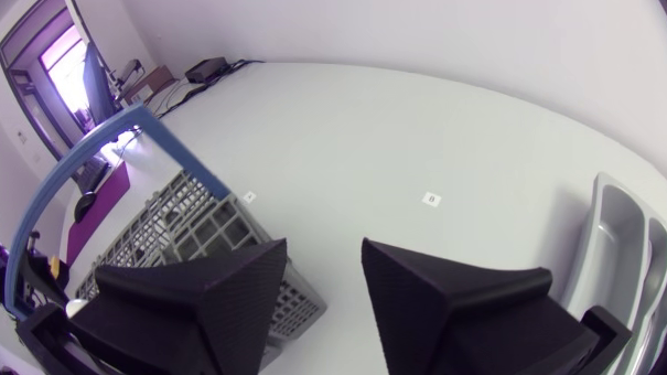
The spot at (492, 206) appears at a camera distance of 22.7 cm.
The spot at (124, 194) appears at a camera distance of 46.7 cm.
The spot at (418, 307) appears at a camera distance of 6.7 cm.
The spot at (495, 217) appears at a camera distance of 21.8 cm.
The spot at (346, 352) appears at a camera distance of 18.0 cm.
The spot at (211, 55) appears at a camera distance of 93.8 cm.
